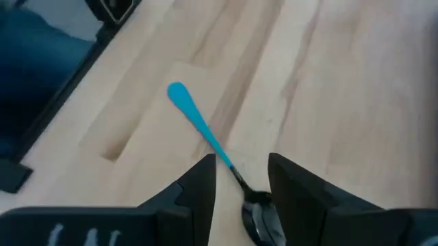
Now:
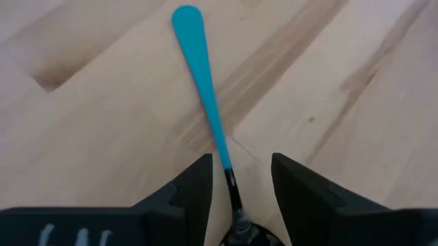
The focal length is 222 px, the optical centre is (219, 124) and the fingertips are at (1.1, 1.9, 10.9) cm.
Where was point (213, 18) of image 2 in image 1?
[191, 84]
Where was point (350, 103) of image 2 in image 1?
[289, 103]
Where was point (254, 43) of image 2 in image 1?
[220, 89]
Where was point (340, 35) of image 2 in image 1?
[269, 65]
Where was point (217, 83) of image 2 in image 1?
[207, 121]
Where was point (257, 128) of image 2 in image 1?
[240, 137]
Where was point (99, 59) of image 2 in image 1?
[137, 132]
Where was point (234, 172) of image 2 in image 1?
[236, 168]
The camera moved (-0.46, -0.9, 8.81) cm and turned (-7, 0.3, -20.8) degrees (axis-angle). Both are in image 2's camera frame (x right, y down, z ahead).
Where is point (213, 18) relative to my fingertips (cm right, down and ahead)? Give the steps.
Match in image 1: (191, 84)
Lens distortion: small
Without the rotation = (191, 84) rotated by (7, -0.3, 20.8) degrees = (210, 48)
Parallax in y = 48 − 18 = 30 px
Pixels from centre = 48 − 124 = -76 px
Depth = (focal length × move down − pixels from centre × move ahead) / parallax = (222 × (-0.9) − (-76) × 8.81) / 30 = (-199.8 − (-669.56)) / 30 = 469.76 / 30 = 15.7 cm
Right of the camera = (x − centre x) × depth / focal length = (213 − 219) × 15.7 / 222 = -0.4 cm
Down from the camera = (y − centre y) × depth / focal length = (18 − 124) × 15.7 / 222 = -7.5 cm
From the fingertips = (right, down, depth) − fingertips = (-0.4, -7.5, 15.7) − (1.1, 1.9, 10.9) = (-1.5, -9.4, 4.8) cm
Between the fingers? no
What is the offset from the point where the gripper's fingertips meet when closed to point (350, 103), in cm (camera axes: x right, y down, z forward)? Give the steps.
Match in image 1: (289, 103)
Lens distortion: small
Without the rotation = (289, 103) rotated by (7, -0.3, 20.8) degrees = (296, 102)
Parallax in x = 296 − 350 = -54 px
Pixels from centre = 296 − 219 = 77 px
Depth = (focal length × move right − pixels from centre × move ahead) / parallax = (222 × (-0.46) − 77 × 8.81) / (-54) = (-102.12 − 678.37) / (-54) = -780.49 / (-54) = 14.5 cm
Right of the camera = (x − centre x) × depth / focal length = (350 − 219) × 14.5 / 222 = 8.6 cm
Down from the camera = (y − centre y) × depth / focal length = (103 − 124) × 14.5 / 222 = -1.4 cm
From the fingertips = (right, down, depth) − fingertips = (8.6, -1.4, 14.5) − (1.1, 1.9, 10.9) = (7.5, -3.3, 3.6) cm
Between the fingers? no
